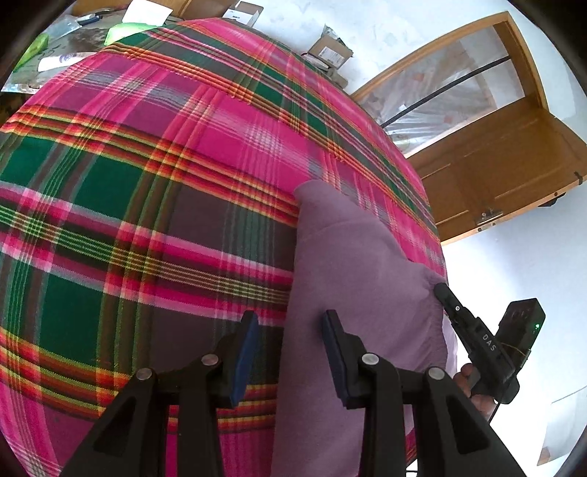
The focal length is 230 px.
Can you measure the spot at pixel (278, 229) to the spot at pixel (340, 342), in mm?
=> roughly 98 millimetres
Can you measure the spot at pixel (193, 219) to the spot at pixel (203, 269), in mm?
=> roughly 31 millimetres
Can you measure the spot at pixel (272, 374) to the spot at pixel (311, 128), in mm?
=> roughly 269 millimetres
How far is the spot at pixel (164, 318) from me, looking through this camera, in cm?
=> Approximately 9.8 centimetres.
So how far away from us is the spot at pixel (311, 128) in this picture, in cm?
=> Depth: 25.2 centimetres.
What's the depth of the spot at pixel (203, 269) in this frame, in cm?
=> Close to 12.0 centimetres.
